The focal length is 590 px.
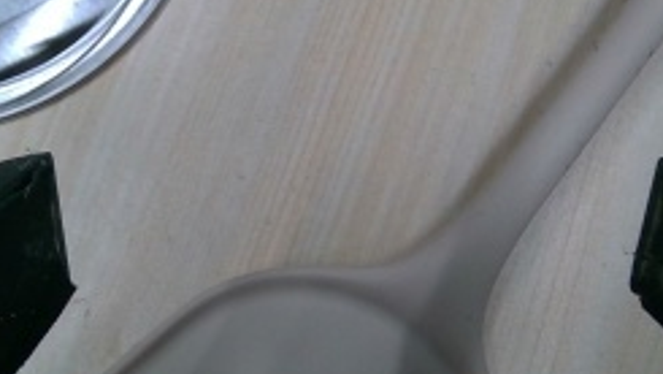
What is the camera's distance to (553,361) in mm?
152

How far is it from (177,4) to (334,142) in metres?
0.062

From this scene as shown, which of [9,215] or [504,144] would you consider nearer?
[9,215]

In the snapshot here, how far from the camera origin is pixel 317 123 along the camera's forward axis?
0.536 feet

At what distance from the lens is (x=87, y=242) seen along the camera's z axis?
158 mm

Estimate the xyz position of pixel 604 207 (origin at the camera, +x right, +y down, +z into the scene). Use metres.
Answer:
(0.073, 0.005, 0.159)

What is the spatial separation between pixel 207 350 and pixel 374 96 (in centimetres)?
8.2

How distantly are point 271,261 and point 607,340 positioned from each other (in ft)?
0.291

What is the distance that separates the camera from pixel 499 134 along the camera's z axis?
163 millimetres

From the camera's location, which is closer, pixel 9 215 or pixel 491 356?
pixel 9 215

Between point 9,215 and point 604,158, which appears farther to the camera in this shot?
point 604,158

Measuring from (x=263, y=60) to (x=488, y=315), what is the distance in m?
0.092

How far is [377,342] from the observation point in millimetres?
152

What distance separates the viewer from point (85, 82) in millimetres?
166

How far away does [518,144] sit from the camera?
0.162m

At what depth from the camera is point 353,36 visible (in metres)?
0.168

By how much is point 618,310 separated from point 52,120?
16.2 centimetres

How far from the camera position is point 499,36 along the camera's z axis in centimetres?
16.7

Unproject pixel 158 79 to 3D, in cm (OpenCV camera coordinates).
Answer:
(-5.0, -3.1, 16.6)

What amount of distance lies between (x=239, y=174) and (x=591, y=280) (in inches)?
3.82

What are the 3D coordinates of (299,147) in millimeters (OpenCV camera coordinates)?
(-9, -11, 162)
